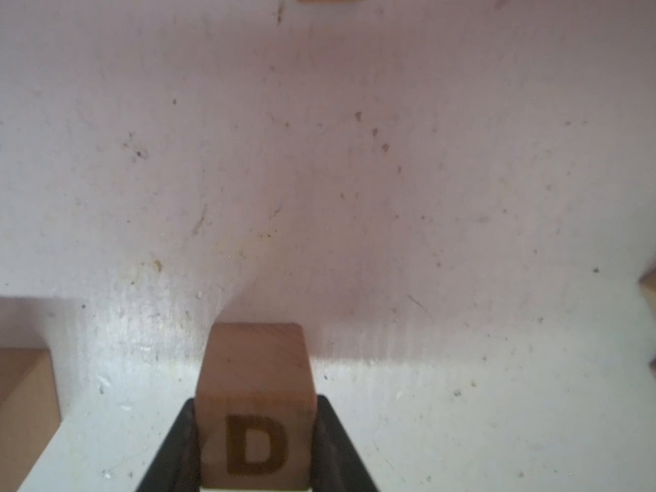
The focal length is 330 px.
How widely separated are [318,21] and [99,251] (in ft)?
0.290

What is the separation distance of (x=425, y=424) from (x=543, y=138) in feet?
0.314

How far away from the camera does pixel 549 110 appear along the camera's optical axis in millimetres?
105

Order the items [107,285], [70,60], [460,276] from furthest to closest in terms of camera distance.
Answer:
[460,276] > [107,285] > [70,60]

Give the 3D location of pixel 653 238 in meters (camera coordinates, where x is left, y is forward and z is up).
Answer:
(-0.097, 0.123, 0.003)

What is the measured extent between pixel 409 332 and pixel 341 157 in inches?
2.35

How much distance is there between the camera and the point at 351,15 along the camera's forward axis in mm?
87

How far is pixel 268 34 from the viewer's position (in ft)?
0.274

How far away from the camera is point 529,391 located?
5.30 inches

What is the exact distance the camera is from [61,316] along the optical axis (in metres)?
0.095

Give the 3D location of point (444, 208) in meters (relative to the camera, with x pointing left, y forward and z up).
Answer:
(-0.033, 0.108, 0.011)

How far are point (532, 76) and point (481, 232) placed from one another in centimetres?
4.2

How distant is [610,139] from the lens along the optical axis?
0.364 ft

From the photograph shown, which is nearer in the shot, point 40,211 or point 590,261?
point 40,211

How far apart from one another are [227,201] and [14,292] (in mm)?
75

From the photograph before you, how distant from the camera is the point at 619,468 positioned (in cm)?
15.2

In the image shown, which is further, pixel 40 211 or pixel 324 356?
pixel 324 356

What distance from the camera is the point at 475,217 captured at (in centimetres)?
11.1

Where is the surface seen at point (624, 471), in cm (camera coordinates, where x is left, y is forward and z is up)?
(-10.7, 15.2, -7.7)

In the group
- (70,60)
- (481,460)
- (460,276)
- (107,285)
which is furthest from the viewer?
(481,460)

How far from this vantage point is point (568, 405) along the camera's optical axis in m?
0.139

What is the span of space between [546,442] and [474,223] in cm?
8.6

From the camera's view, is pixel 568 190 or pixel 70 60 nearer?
pixel 70 60
